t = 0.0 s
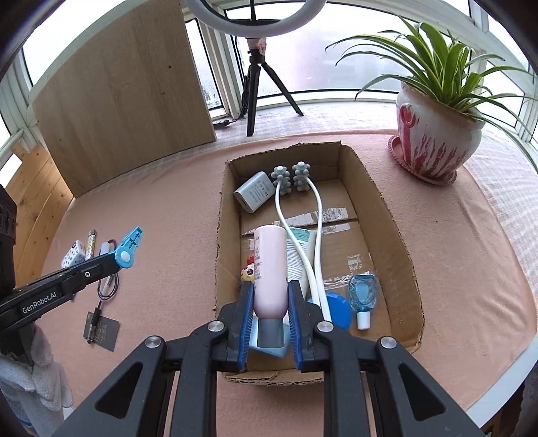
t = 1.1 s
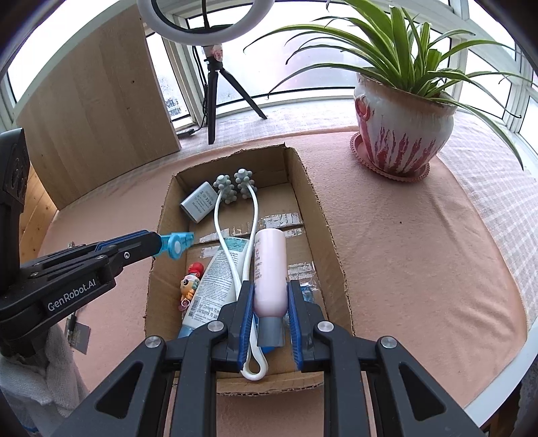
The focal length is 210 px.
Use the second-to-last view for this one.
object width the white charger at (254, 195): 5.1 centimeters.
